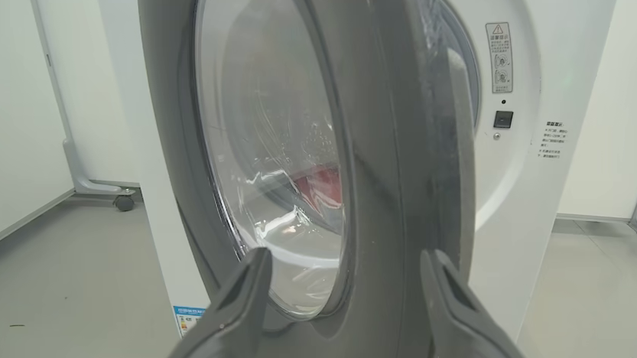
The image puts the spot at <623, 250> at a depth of 39.8 inches.
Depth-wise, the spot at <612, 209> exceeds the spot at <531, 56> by 24.5 inches.
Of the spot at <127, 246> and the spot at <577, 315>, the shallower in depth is the spot at <577, 315>.
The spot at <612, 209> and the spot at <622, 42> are 18.9 inches apart.
